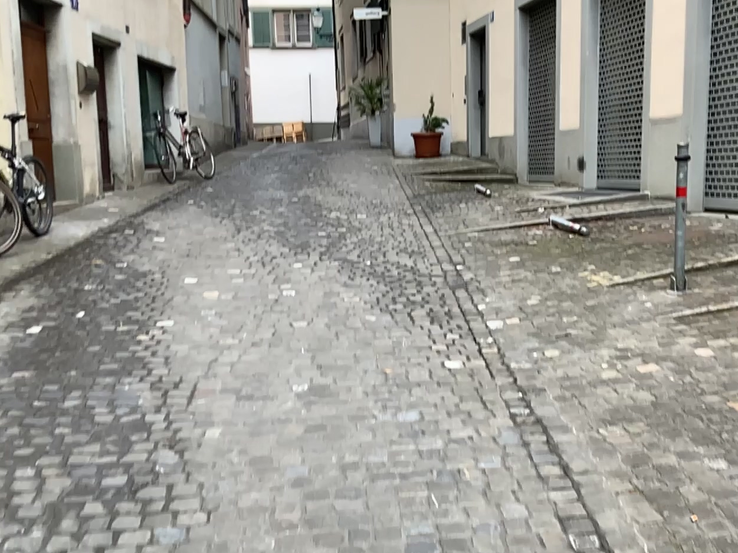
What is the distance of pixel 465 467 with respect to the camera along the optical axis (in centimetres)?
325

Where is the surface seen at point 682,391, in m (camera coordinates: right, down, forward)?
(1.33, 0.49, 3.90)

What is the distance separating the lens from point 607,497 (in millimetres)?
2982

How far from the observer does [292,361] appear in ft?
14.9

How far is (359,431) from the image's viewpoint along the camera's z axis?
3596mm

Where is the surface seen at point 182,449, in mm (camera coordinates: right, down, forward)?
(-680, 634, 3466)

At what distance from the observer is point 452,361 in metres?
4.47

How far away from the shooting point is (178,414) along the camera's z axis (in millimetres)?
3832

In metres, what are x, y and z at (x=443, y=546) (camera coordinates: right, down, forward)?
(0.22, 0.79, 2.71)

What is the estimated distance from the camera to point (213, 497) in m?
3.06

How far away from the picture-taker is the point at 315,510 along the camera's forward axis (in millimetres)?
2950

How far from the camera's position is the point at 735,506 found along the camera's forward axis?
2883 millimetres
